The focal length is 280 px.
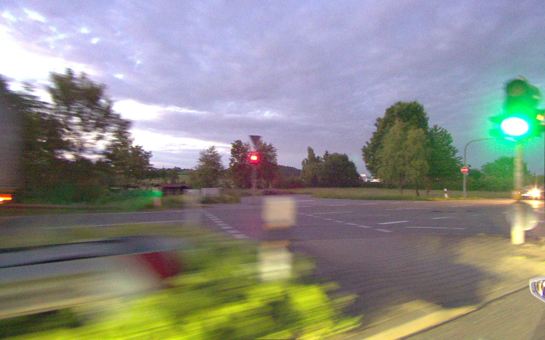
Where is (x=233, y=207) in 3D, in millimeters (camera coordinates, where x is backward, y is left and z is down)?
(-15640, 2320, 1890)

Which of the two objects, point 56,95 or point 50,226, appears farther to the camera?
point 56,95

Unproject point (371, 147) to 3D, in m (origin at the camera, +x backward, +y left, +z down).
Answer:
(-37.09, -12.90, -3.18)

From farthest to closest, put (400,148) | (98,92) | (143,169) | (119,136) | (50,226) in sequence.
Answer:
(143,169), (400,148), (119,136), (98,92), (50,226)

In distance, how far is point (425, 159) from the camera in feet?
103

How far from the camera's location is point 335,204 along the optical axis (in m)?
18.1

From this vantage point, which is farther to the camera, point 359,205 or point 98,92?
point 359,205

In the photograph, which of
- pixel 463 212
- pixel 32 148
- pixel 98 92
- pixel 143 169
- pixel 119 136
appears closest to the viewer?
pixel 32 148

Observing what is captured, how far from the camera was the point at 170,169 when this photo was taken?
67.4 metres

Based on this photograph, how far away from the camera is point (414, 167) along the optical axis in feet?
99.0

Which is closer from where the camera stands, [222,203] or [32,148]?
[32,148]

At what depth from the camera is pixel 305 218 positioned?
10695 mm

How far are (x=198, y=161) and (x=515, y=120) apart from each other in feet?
228

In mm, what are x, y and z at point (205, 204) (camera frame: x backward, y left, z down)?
(-15309, 3767, 1734)

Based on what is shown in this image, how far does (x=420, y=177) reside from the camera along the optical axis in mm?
30865

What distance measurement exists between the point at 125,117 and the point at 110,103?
47.7 inches

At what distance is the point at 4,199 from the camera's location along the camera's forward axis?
8.35m

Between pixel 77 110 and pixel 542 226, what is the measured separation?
19.8 m

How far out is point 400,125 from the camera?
31380 mm

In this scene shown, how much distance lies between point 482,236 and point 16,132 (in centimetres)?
1276

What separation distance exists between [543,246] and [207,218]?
9.31 m

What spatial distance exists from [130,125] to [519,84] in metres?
17.1

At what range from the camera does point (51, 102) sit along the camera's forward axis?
48.4 ft
